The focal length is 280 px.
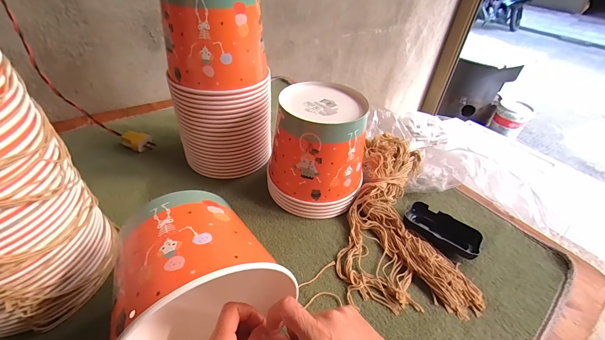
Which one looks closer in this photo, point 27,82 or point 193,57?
point 193,57

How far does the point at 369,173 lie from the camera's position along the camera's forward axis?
48.9cm

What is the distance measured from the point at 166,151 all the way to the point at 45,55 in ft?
0.994

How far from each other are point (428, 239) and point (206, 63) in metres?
0.408

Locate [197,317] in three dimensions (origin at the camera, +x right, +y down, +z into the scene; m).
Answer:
(-0.121, 0.170, 0.327)

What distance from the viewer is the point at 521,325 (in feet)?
1.151

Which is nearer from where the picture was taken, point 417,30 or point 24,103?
point 24,103

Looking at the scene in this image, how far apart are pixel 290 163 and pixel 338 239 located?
0.135 m

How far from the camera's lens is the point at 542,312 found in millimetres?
365

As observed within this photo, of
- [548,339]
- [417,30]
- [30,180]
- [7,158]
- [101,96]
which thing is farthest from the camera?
[417,30]

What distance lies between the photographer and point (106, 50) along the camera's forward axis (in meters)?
0.610

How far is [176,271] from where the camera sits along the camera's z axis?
21.7cm

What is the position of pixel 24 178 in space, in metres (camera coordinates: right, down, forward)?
(-0.245, 0.008, 0.250)

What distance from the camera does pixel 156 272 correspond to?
0.222 m

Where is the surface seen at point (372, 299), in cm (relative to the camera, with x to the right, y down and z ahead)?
(9.0, 16.5, 36.3)

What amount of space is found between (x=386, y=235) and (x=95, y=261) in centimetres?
38.8

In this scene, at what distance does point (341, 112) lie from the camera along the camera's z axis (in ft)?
1.335

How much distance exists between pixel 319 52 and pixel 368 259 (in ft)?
2.539

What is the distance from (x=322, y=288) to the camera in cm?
37.2

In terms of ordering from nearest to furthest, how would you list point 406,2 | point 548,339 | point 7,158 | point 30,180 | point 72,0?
1. point 7,158
2. point 30,180
3. point 548,339
4. point 72,0
5. point 406,2

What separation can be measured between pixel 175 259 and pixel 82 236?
0.581 ft

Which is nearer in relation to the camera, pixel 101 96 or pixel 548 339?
pixel 548 339

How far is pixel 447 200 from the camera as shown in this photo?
50.5cm
